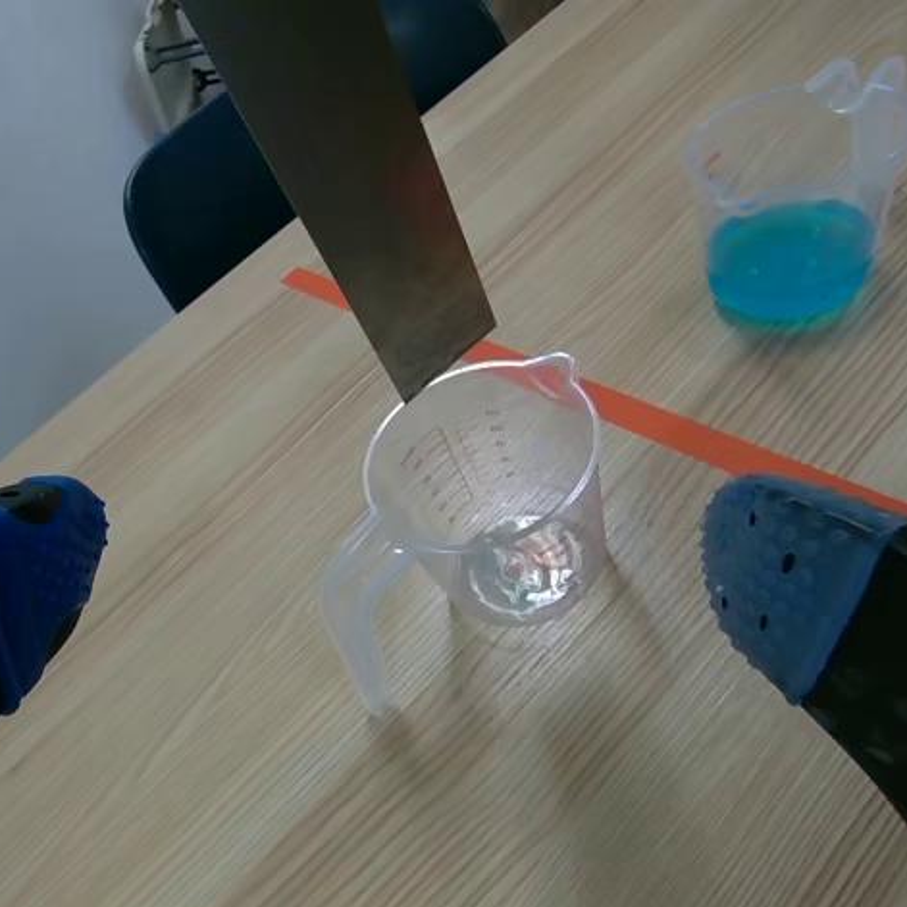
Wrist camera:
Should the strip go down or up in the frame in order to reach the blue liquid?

up

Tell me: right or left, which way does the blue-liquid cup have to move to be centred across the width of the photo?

left

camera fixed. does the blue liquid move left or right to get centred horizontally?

left

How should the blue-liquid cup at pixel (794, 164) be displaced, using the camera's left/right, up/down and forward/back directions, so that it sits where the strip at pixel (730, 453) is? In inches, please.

left 2.2, then down 6.0, then back 1.7

